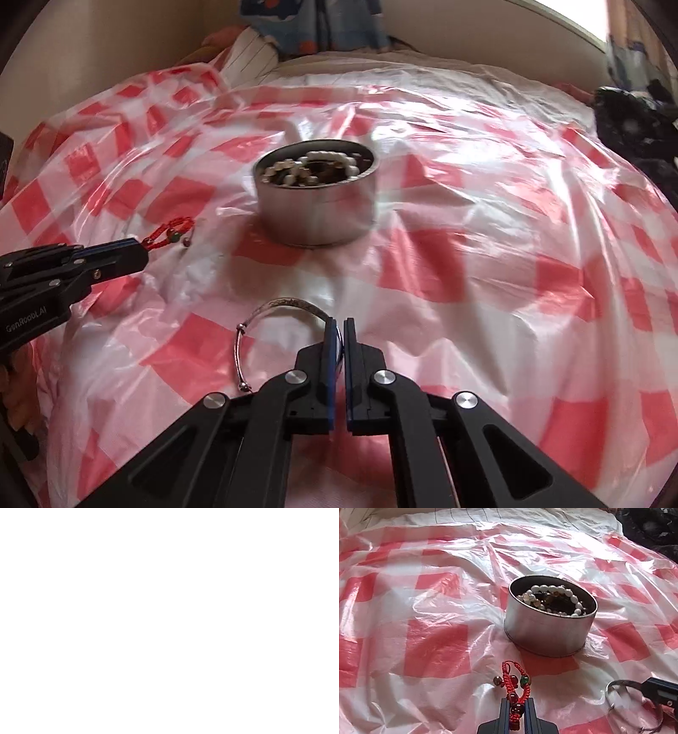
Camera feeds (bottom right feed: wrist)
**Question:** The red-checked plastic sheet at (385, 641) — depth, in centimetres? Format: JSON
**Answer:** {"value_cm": 15.9}

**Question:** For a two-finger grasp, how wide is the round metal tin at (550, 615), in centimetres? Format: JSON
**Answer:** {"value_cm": 8.8}

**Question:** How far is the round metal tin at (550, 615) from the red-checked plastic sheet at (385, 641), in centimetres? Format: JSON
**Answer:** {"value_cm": 14.8}

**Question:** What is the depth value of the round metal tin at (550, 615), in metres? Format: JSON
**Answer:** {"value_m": 0.184}

